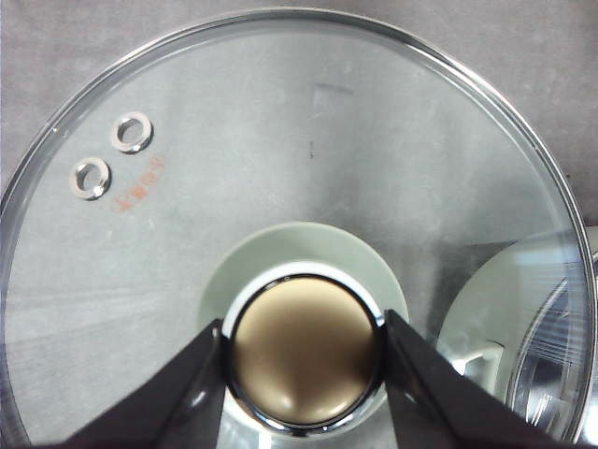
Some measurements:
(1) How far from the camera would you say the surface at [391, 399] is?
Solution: The depth is 110mm.
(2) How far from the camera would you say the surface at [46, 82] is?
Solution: The depth is 386mm.
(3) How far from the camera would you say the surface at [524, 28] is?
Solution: The depth is 406mm.
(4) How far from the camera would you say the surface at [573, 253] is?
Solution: The depth is 181mm.
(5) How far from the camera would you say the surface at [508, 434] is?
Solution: The depth is 72mm.
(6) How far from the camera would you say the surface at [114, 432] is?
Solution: The depth is 73mm.
